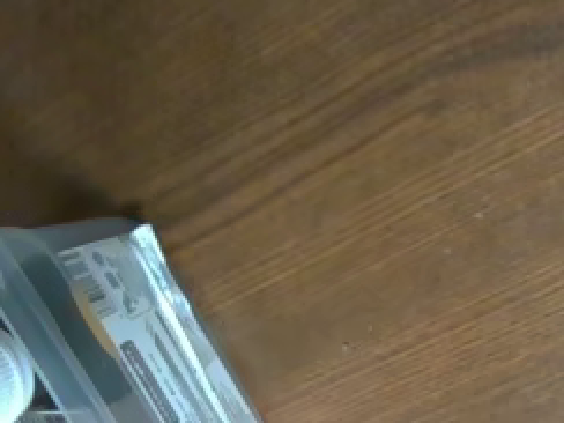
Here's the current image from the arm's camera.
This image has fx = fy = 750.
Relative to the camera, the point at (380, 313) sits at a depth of 28 centimetres.
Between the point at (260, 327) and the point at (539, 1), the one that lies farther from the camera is the point at (260, 327).
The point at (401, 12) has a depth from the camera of 27 centimetres.
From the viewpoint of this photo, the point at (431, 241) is 27 centimetres away.
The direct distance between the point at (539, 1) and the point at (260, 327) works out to 16 centimetres.
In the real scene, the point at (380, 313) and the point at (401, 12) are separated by 11 centimetres, point to point.
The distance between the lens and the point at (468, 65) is 26 centimetres.
